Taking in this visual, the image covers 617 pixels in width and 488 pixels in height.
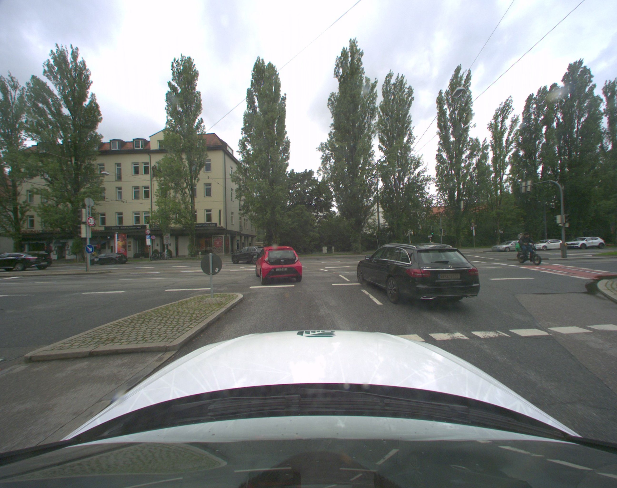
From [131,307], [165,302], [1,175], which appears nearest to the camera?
[131,307]

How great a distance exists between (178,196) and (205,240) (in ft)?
26.5

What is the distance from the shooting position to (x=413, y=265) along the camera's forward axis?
4860 mm

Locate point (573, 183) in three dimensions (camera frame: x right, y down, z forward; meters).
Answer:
(41.45, -9.36, 36.76)

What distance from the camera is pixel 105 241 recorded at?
3806 cm

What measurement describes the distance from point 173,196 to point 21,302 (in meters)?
34.6

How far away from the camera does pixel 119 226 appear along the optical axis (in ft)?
125

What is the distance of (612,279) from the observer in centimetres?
803

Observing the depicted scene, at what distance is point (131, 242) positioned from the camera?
38.9 metres

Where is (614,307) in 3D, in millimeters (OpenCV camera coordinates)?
(6477, 1382, 4964)

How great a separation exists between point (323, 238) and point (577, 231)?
142 ft

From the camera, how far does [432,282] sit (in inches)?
182

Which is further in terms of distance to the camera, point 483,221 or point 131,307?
point 483,221

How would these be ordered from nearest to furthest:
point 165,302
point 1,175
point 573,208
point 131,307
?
point 131,307 < point 165,302 < point 1,175 < point 573,208

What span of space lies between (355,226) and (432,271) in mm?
26993

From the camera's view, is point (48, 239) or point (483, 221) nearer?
point (48, 239)

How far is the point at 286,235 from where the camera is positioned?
39442 millimetres

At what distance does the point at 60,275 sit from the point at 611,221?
2715 inches

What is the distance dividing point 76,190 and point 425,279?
152 ft

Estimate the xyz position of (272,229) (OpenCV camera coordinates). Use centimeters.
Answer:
(-546, -180, 3144)

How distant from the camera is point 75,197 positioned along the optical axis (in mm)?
31195

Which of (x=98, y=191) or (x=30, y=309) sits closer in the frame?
(x=30, y=309)

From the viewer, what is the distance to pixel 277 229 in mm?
31959
